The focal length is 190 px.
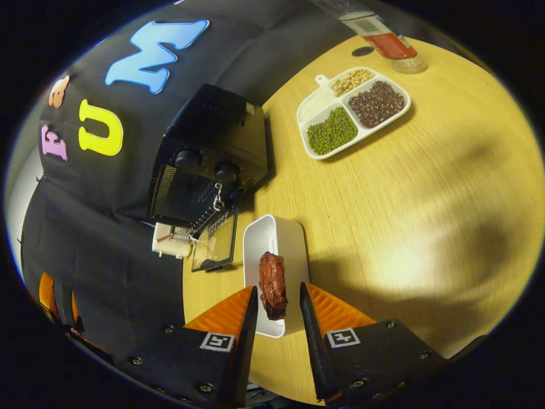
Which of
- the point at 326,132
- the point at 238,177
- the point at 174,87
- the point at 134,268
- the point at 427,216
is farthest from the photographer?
the point at 134,268

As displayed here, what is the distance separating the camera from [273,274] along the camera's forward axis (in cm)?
11.4

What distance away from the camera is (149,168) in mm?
662

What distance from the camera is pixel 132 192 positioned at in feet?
2.354

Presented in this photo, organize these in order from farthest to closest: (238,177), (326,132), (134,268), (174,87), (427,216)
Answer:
(134,268), (174,87), (238,177), (326,132), (427,216)

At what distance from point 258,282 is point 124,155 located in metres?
0.789

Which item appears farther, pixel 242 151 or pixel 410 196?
pixel 242 151

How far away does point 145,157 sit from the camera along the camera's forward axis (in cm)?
60.3

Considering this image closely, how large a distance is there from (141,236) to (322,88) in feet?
4.044

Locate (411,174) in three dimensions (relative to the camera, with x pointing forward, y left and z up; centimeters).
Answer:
(12.2, -12.1, 3.1)

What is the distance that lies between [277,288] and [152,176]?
29.1 cm

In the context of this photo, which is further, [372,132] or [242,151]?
[242,151]

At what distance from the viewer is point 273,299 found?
0.348 ft

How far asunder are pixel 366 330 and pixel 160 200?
428 millimetres

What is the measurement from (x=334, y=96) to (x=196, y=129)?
0.204m

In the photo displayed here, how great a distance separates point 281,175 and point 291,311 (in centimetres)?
22.2

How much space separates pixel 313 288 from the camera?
0.128 metres

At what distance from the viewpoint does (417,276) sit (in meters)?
0.096

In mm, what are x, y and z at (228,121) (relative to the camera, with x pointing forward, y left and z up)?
(284, 77, 166)

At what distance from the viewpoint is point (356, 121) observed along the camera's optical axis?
0.168m

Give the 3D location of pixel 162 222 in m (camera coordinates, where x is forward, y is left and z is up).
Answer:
(0.418, 0.293, -0.054)

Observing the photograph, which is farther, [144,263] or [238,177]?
[144,263]

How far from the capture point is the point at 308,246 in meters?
0.202
